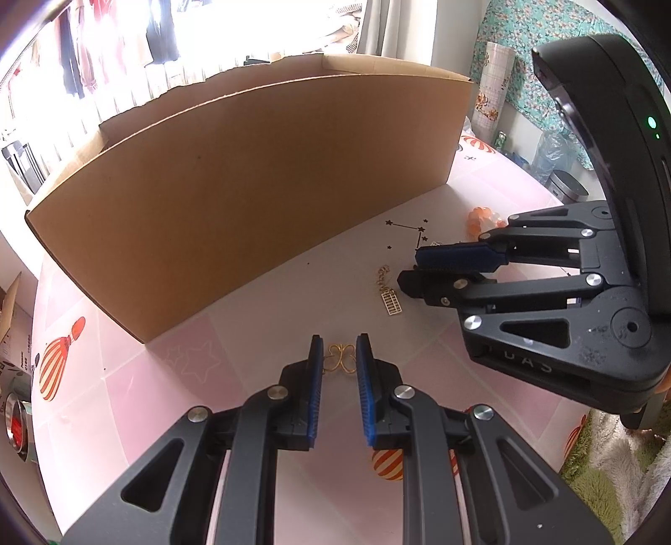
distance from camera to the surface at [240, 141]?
8.9 cm

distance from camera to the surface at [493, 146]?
134.6 cm

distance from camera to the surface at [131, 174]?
6.7 cm

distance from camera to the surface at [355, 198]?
16.3 cm

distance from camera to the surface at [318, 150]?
11.7 cm

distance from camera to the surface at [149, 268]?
10.1 cm

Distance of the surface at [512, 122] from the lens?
118.6 cm

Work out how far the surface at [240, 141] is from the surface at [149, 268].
7.3 cm

